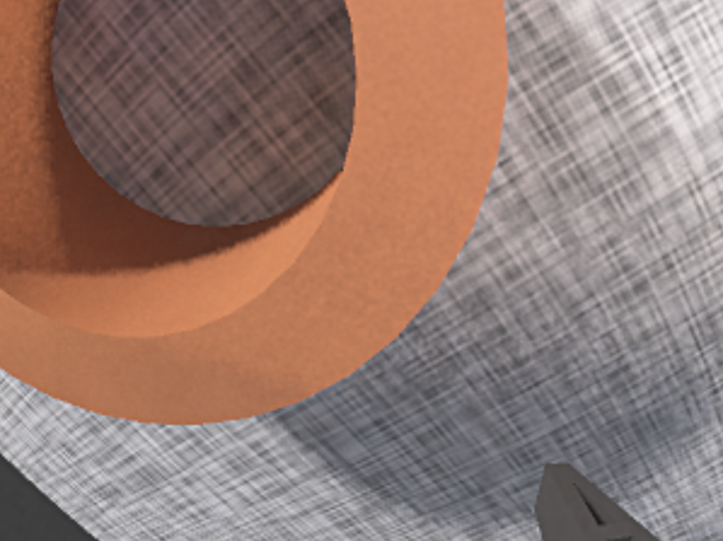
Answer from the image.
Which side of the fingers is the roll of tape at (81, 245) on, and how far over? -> left 3.2 cm
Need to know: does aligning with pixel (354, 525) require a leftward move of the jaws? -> no
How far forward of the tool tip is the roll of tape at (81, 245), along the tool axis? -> 3.2 cm
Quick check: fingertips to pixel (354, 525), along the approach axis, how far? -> 5.3 cm
